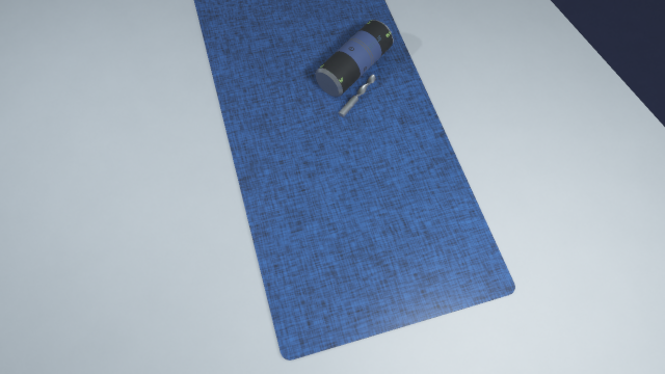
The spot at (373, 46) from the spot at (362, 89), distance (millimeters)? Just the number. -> 68
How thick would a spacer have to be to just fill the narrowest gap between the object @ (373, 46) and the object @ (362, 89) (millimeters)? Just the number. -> 10
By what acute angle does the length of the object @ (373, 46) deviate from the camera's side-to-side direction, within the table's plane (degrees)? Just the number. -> 50
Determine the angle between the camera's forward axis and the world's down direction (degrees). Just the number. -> 27
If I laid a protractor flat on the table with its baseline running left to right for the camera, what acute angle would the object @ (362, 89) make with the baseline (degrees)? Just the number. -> 54
